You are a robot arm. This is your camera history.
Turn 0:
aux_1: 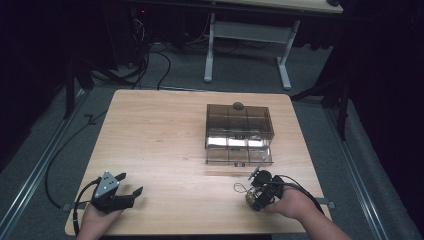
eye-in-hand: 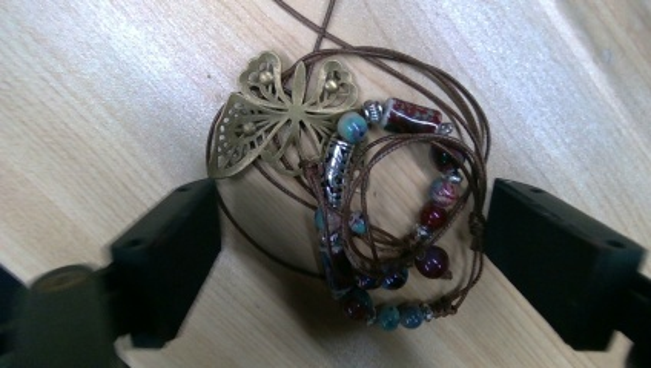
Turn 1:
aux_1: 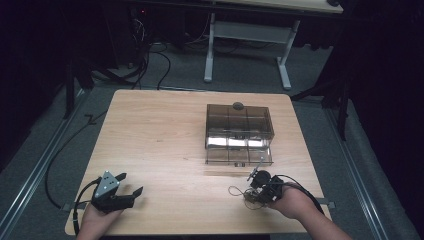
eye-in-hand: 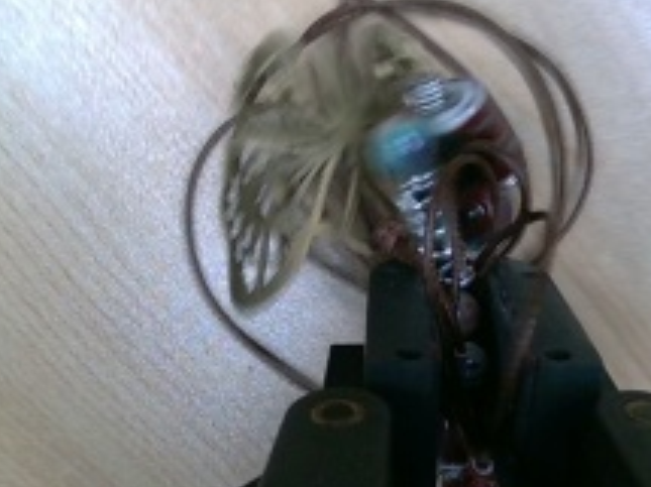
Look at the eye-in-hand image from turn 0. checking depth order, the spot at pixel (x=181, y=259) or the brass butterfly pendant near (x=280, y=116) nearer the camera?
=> The spot at pixel (x=181, y=259).
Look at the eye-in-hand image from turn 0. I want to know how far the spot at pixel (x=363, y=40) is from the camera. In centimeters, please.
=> 9.1 centimetres.
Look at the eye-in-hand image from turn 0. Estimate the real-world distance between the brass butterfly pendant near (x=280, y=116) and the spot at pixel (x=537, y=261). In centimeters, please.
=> 7.2 centimetres.
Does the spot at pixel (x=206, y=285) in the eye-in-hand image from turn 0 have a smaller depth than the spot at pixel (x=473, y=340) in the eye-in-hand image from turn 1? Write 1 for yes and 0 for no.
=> 0
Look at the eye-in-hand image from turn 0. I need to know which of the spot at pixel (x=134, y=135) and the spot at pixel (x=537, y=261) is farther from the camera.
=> The spot at pixel (x=134, y=135).
